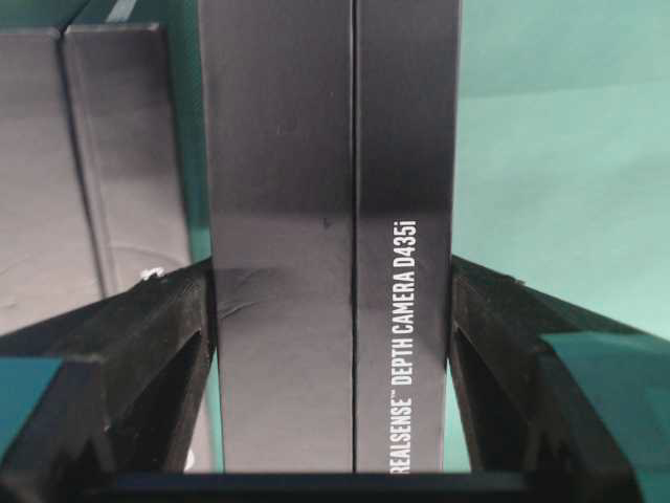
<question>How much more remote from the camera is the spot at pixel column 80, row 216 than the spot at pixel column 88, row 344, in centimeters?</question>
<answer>About 6.0 cm further away.</answer>
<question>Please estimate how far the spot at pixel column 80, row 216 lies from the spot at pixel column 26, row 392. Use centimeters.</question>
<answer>8.1 cm</answer>
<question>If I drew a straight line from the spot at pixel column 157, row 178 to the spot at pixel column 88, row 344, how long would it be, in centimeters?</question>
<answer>Around 6.7 cm.</answer>
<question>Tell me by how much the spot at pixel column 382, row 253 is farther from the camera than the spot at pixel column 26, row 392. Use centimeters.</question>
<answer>I'd say 5.8 cm.</answer>
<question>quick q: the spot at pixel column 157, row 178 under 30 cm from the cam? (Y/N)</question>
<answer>Y.</answer>
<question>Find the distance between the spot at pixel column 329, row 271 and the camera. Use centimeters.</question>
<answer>I'd estimate 14.9 cm.</answer>
